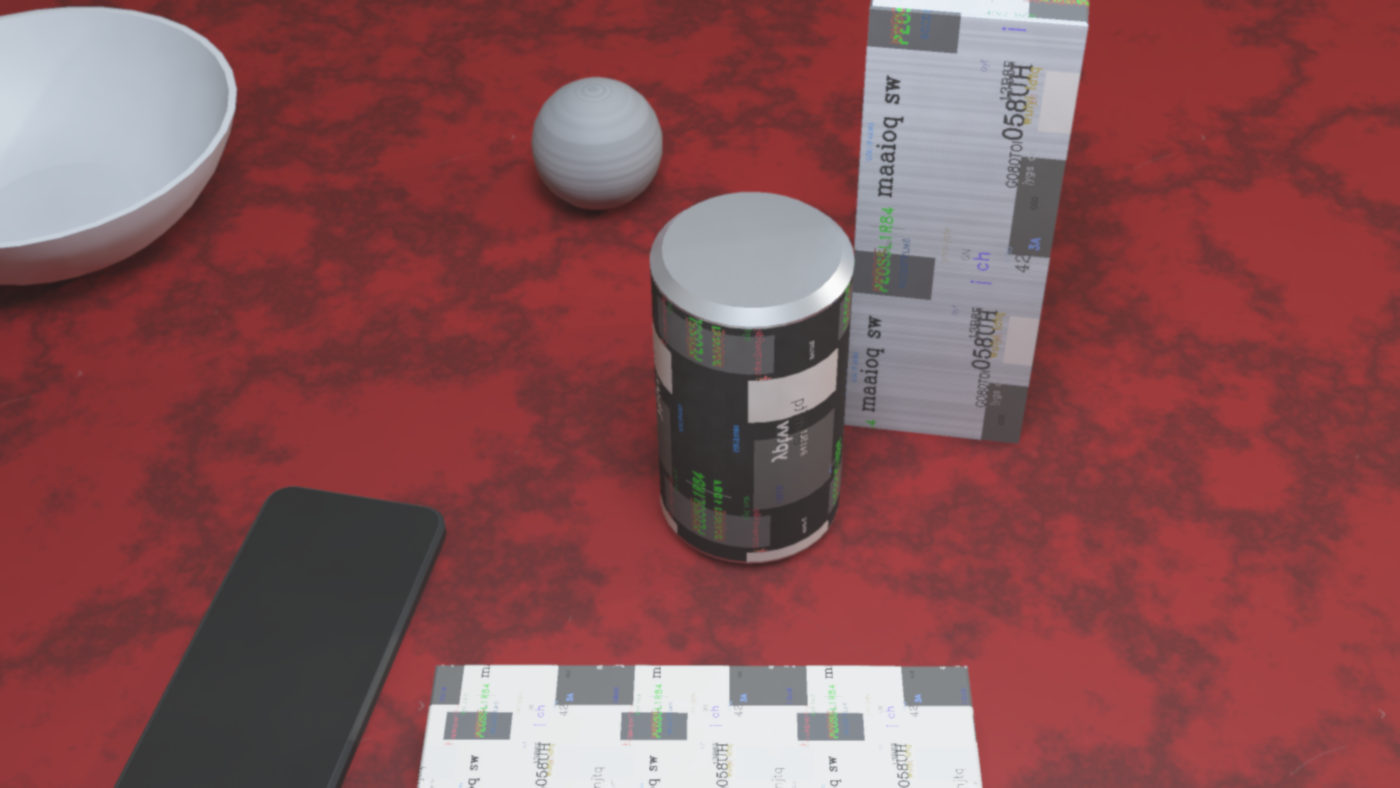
### Tell me which of the point at (88, 473) and the can at pixel (751, 373) sits nearer to the lens.
Closer: the can at pixel (751, 373)

### How far from the camera would you say the box at pixel (958, 208) is?
Close to 59.1 centimeters.

### What's the depth of the ball at pixel (596, 143) in this frame?
Roughly 72.9 centimeters.

